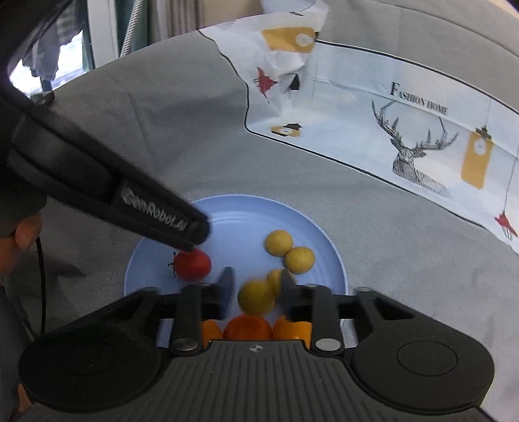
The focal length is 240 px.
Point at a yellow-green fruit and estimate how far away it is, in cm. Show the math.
Pixel: (278, 242)
Edge pixels: (269, 252), (288, 232)
Span in pixels = sqrt((288 - 269)**2 + (252 - 232)**2) = 28 px
True span ~ 2.7 cm
Depth = focal length * true span / span in pixels = 240 * 2.7 / 28 = 23.1 cm
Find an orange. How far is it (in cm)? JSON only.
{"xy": [244, 327], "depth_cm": 16.0}
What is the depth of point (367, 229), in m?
0.27
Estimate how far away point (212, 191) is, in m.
0.30
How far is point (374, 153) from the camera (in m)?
0.39
